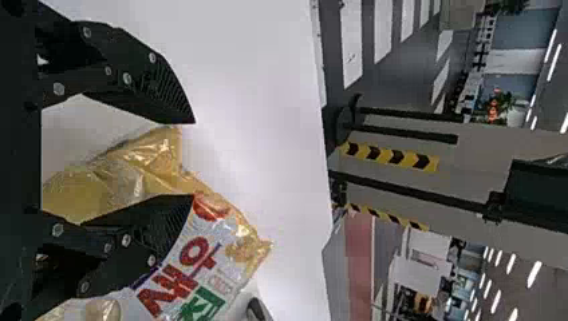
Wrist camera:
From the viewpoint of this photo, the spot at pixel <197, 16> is 12.4 inches away.
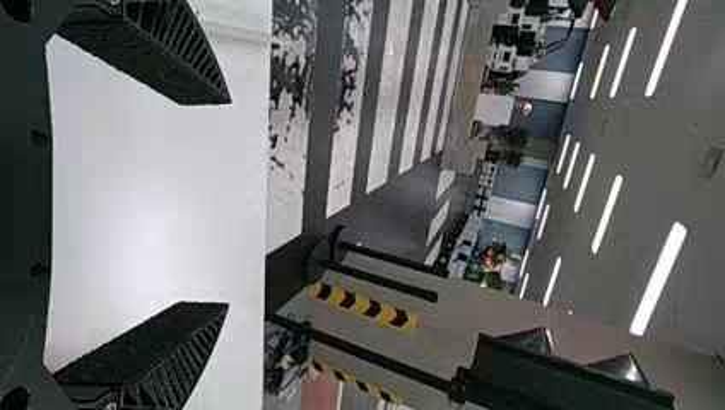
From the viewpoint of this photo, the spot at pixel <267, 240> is 80.6 inches away.
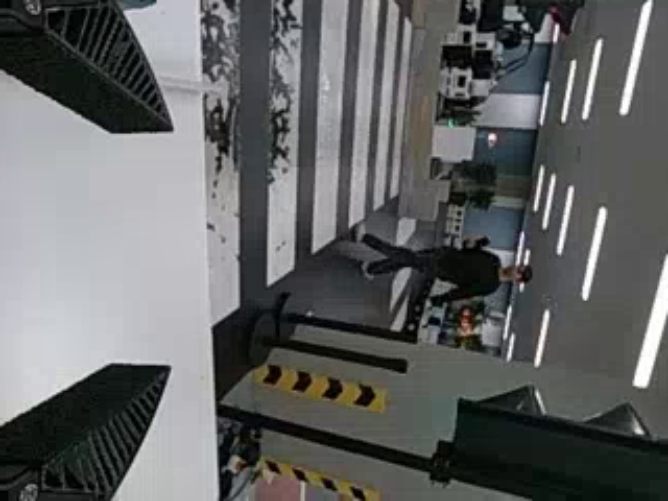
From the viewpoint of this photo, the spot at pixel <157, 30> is 21.4 inches away.
